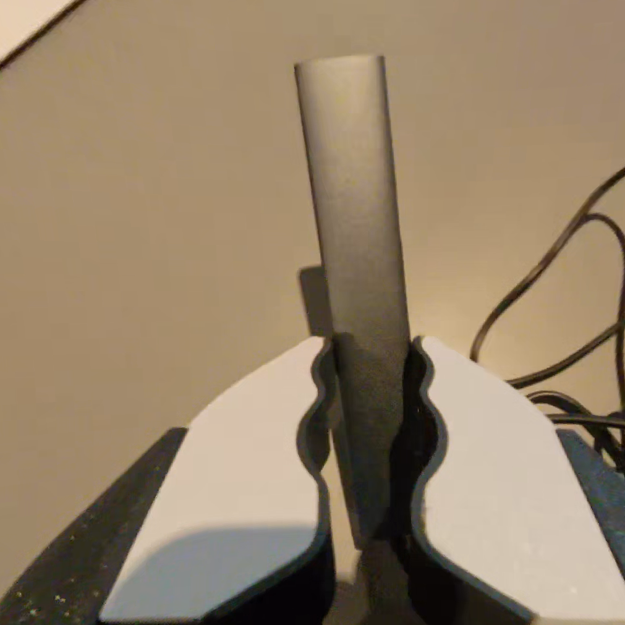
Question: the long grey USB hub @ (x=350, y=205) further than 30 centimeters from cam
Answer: nope

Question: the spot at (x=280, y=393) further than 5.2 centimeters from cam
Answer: yep

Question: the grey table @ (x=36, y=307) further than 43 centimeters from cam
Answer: nope

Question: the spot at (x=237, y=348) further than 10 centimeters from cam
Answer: yep

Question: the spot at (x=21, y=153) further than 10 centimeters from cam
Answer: yep

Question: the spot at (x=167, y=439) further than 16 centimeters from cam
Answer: nope

